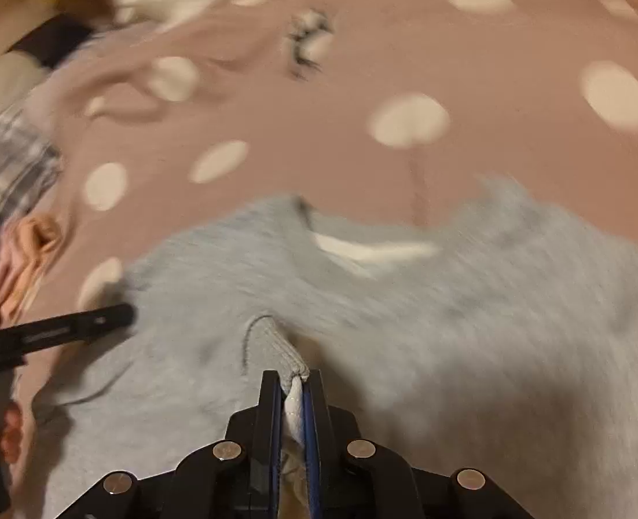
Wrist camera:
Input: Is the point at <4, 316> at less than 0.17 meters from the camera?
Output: No.
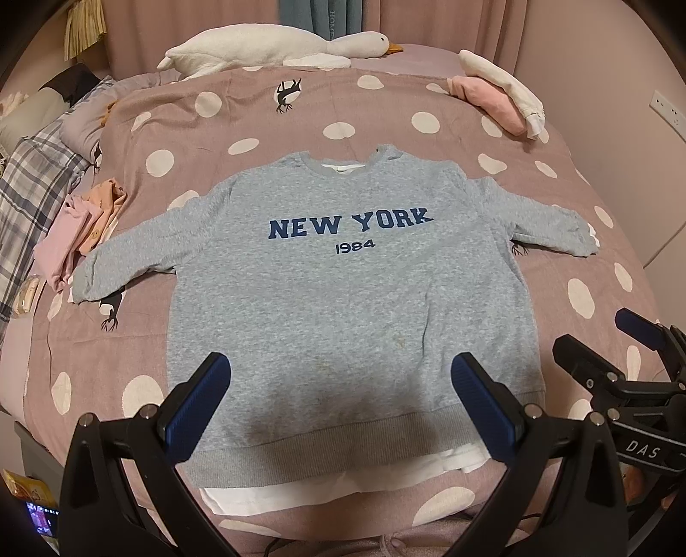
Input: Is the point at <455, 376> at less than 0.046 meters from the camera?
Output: No.
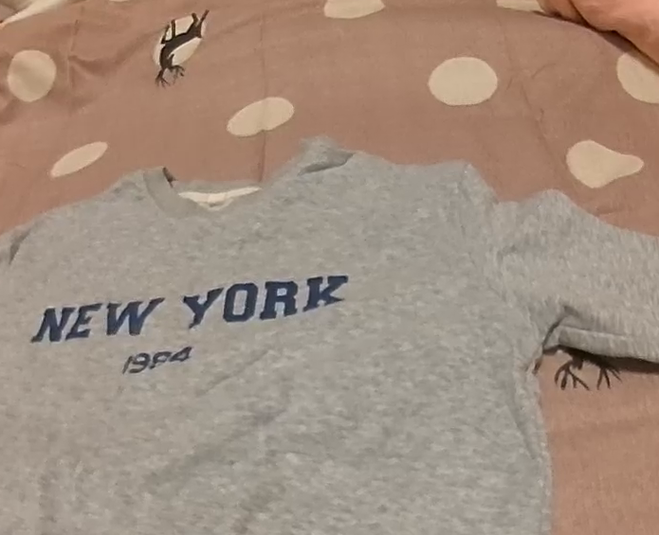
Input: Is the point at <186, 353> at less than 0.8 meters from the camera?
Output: Yes.
